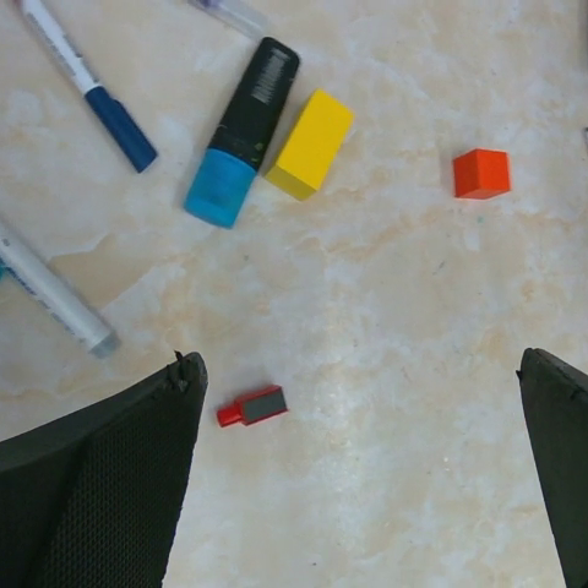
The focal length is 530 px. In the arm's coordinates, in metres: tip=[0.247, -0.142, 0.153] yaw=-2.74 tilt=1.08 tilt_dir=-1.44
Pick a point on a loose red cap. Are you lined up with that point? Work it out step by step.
Loose red cap: at (251, 406)
Spot straight below the gripper: (245, 365)
Gap right in the picture ≈ 0.000 m
Gap up in the picture ≈ -0.020 m
Picture right, in the arm's axes = (cos(yaw), sin(yaw)) = (cos(-2.74), sin(-2.74)) = (-0.920, -0.391)
Picture up, in the arm's axes = (-sin(yaw), cos(yaw)) = (0.391, -0.920)
Move = gap right · picture right + gap up · picture up = 0.000 · (-0.920, -0.391) + (-0.020) · (0.391, -0.920) = (-0.008, 0.018) m
Goal = tip + move = (0.247, -0.142) + (-0.008, 0.018) = (0.239, -0.124) m
Length of the move = √((-0.008)² + 0.018²) = 0.01970 m
Lined up (within 0.02 m)? 0.01970 < 0.02, so yes
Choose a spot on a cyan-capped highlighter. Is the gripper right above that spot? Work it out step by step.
Cyan-capped highlighter: at (243, 131)
Spot straight below the gripper: (245, 365)
Gap right in the picture ≈ -0.011 m
Gap up in the picture ≈ 0.115 m
Picture right, in the arm's axes = (cos(yaw), sin(yaw)) = (cos(-2.74), sin(-2.74)) = (-0.920, -0.391)
Picture up, in the arm's axes = (-sin(yaw), cos(yaw)) = (0.391, -0.920)
Move = gap right · picture right + gap up · picture up = -0.011 · (-0.920, -0.391) + 0.115 · (0.391, -0.920) = (0.055, -0.101) m
Goal = tip + move = (0.247, -0.142) + (0.055, -0.101) = (0.302, -0.243) m
Length of the move = √(0.055² + (-0.101)²) = 0.115 m
Lined up (within 0.02 m)? 0.115 ≥ 0.02, so no
